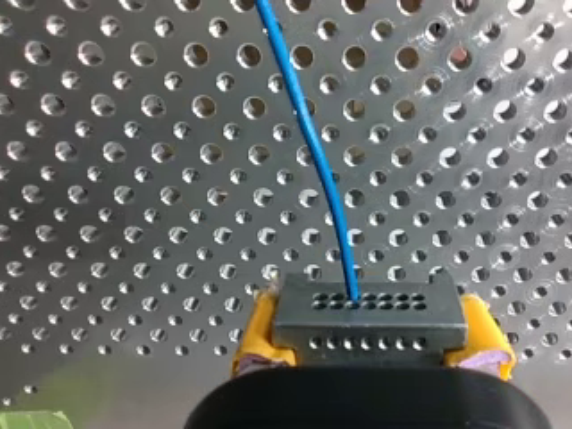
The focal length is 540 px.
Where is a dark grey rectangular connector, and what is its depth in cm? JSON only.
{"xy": [395, 328], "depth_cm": 11.2}
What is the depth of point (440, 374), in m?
0.083
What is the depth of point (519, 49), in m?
0.205
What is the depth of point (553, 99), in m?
0.214
